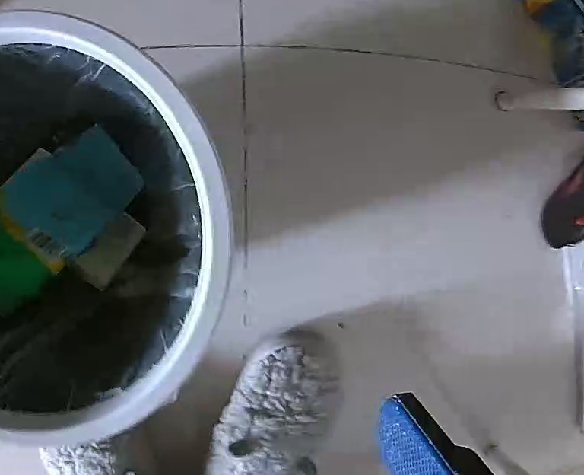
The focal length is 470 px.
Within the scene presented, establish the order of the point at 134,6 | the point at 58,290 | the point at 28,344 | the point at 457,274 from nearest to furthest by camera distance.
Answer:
1. the point at 28,344
2. the point at 58,290
3. the point at 134,6
4. the point at 457,274

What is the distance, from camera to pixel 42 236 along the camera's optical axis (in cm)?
32.7

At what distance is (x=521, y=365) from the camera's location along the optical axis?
591mm

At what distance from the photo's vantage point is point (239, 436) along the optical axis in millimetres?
461

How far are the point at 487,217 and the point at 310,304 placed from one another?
248 millimetres

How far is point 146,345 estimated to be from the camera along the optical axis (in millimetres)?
281

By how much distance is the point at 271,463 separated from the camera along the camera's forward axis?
45.5cm

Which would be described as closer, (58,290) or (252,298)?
(58,290)

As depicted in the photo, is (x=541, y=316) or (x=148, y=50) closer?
(x=148, y=50)

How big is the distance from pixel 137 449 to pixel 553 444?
637 mm

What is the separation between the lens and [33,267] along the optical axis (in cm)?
31.9

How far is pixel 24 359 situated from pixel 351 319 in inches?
14.07

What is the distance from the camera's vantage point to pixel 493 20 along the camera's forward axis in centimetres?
52.7

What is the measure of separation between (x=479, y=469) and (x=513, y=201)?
1.779 ft

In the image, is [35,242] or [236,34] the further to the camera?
[236,34]

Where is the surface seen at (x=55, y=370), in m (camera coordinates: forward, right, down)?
(0.289, -0.162, 0.093)

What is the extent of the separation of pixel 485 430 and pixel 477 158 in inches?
14.44

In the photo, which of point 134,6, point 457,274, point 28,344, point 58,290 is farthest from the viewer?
point 457,274

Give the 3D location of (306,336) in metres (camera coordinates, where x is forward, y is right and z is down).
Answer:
(0.529, 0.018, 0.111)

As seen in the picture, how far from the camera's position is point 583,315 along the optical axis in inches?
23.26

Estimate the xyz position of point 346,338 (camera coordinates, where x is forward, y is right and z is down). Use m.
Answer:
(0.538, 0.065, 0.115)

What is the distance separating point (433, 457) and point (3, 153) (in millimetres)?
388

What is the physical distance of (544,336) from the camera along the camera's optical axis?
59.3 cm
